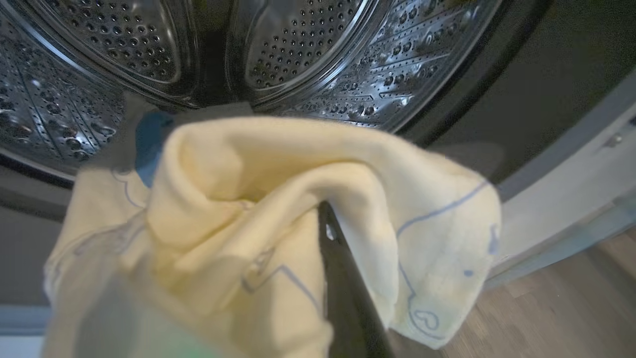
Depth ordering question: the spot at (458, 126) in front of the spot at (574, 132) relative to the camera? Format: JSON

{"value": false}

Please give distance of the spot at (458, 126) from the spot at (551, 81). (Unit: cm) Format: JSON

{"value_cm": 5.0}

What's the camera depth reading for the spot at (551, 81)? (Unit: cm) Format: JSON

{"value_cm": 10.3}

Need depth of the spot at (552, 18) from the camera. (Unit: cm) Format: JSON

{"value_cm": 10.1}

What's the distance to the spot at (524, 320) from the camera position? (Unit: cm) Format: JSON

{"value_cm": 57.1}

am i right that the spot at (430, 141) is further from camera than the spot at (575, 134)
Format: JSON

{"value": true}

